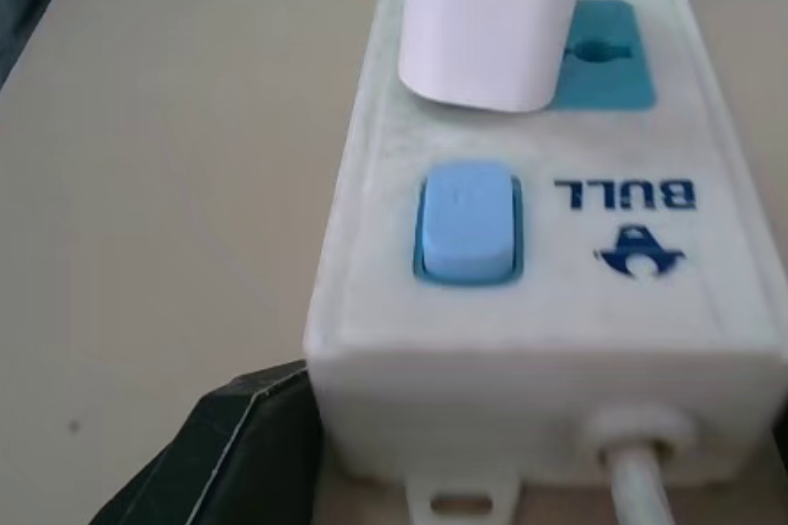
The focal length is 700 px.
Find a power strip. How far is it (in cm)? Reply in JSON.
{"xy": [552, 285], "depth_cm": 7.9}
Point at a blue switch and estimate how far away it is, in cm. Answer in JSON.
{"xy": [469, 227], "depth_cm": 8.3}
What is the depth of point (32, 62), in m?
0.175
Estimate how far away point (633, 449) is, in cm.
8.0
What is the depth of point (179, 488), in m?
0.063
